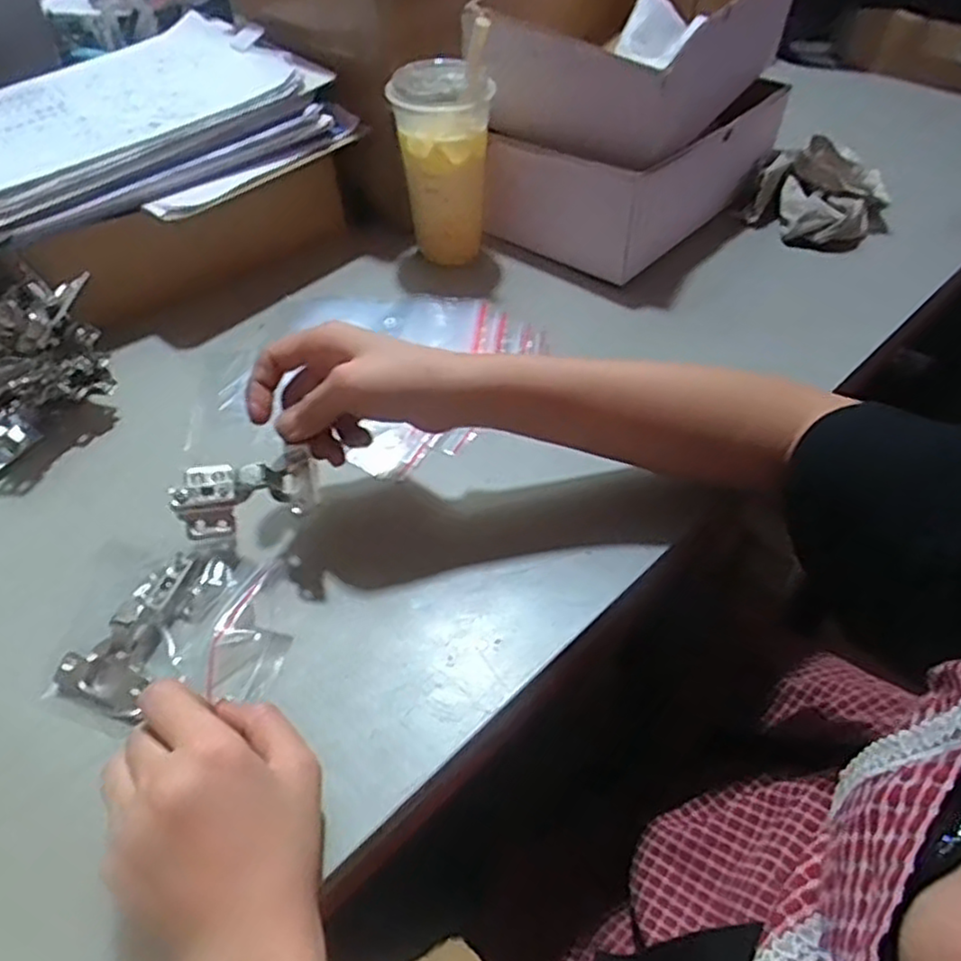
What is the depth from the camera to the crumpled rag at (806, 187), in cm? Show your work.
Opposite edges: (742, 208), (887, 207)
Real span parallel to the image plane ≈ 15.9 cm
Span in pixels = √((887 - 742)² + (208 - 207)²) = 145 px
Focal length ≈ 720 px
Depth = focal length × real span / span in pixels = 720 × 15.9 / 145 = 79.0 cm
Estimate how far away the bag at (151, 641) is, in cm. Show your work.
Opposite edges: (68, 640), (292, 638)
Real span parallel to the image plane ≈ 13.1 cm
Span in pixels = √((292 - 68)² + (640 - 638)²) = 224 px
Depth = focal length × real span / span in pixels = 720 × 13.1 / 224 = 42.1 cm
